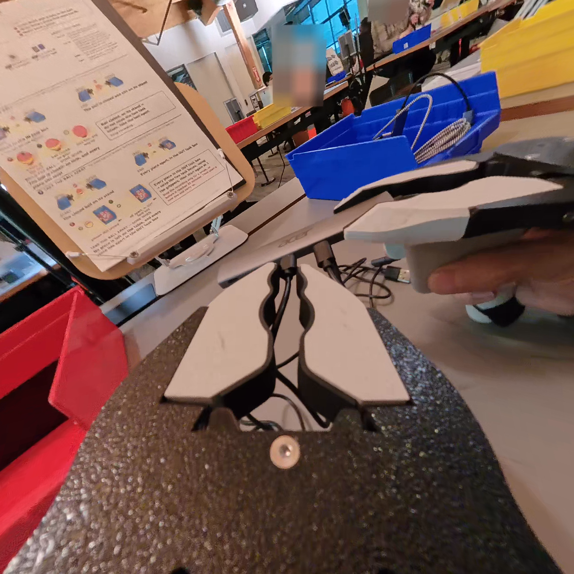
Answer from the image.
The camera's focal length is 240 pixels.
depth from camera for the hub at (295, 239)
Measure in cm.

It's about 15.1 cm away.

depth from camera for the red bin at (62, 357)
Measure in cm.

It's about 21.8 cm away.

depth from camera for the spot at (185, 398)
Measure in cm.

It's about 6.3 cm away.

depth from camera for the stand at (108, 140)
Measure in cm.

It's about 39.3 cm away.

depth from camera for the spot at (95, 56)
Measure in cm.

It's about 40.2 cm away.

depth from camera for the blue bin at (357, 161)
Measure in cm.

It's about 37.6 cm away.

